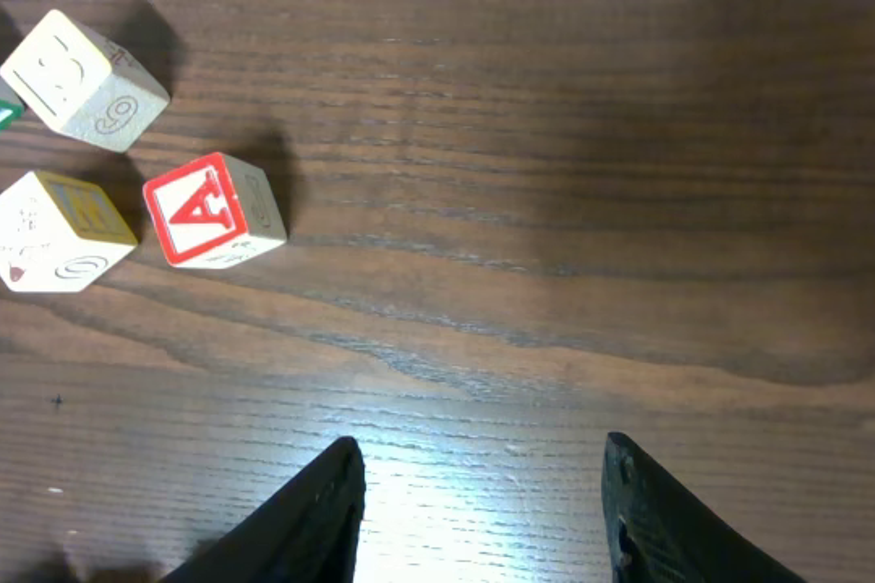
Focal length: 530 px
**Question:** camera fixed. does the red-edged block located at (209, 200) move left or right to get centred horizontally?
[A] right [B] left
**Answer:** A

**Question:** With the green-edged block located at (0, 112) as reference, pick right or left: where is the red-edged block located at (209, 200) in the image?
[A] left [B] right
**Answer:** B

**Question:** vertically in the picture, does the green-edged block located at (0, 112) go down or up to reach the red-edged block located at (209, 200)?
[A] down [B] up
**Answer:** A

